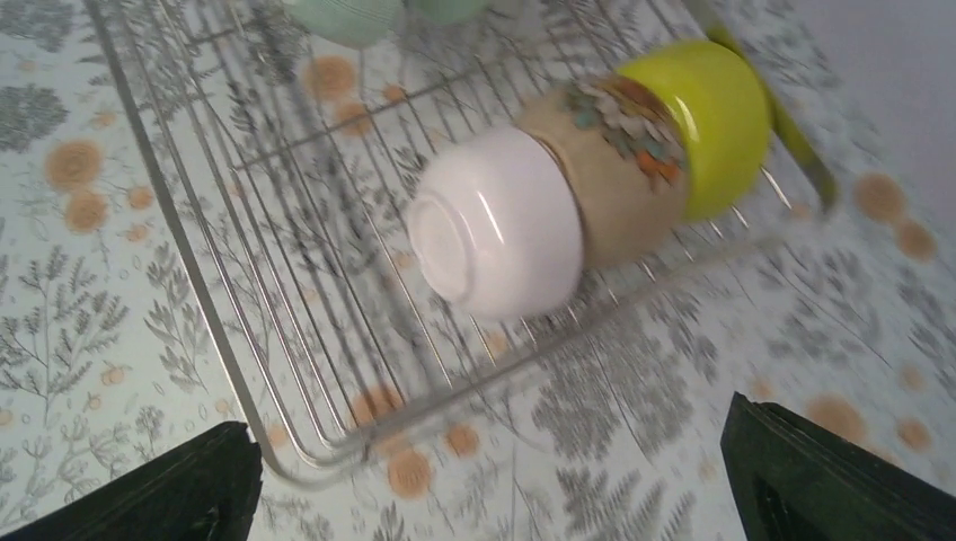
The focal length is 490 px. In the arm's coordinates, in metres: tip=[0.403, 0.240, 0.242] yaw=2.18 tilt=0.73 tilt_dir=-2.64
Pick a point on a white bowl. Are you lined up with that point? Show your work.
White bowl: pixel (496, 237)
Going straight down, the gripper lands at: (461, 425)
Error right in the picture ≈ 0.013 m
Error up in the picture ≈ 0.087 m
Picture right, in the arm's axes = (cos(yaw), sin(yaw)) = (cos(2.18), sin(2.18)) = (-0.572, 0.820)
Picture up, in the arm's axes = (-sin(yaw), cos(yaw)) = (-0.820, -0.572)
Move = error right × picture right + error up × picture up = 0.013 × (-0.572, 0.820) + 0.087 × (-0.820, -0.572) = (-0.079, -0.039) m
Target = tip + move = (0.403, 0.240) + (-0.079, -0.039) = (0.324, 0.201) m
Distance to move = √((-0.079)² + (-0.039)²) = 0.088 m
Lined up (within 0.02 m)? 0.088 ≥ 0.02, so no
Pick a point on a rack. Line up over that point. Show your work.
Rack: pixel (169, 214)
Going straight down, the gripper lands at: (461, 425)
Error right in the picture ≈ -0.211 m
Error up in the picture ≈ 0.145 m
Picture right, in the arm's axes = (cos(yaw), sin(yaw)) = (cos(2.18), sin(2.18)) = (-0.572, 0.820)
Picture up, in the arm's axes = (-sin(yaw), cos(yaw)) = (-0.820, -0.572)
Move = error right × picture right + error up × picture up = -0.211 × (-0.572, 0.820) + 0.145 × (-0.820, -0.572) = (0.002, -0.256) m
Target = tip + move = (0.403, 0.240) + (0.002, -0.256) = (0.405, -0.016) m
Distance to move = √(0.002² + (-0.256)²) = 0.256 m
Lined up already (within 0.02 m)? 0.256 ≥ 0.02, so no
